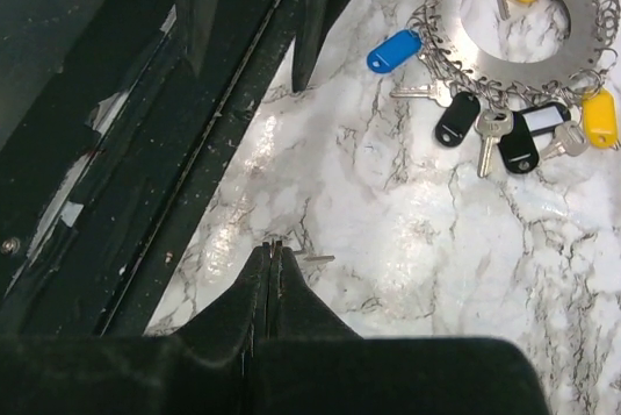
Give me the width of the black key at (457,119), please. Tell me briefly. -> To fit around the black key at (457,119), the fingers should spread 22 mm.
To pick up the yellow key at (599,114), how wide is it across? Tell me briefly. -> Measured across, the yellow key at (599,114) comes to 23 mm.
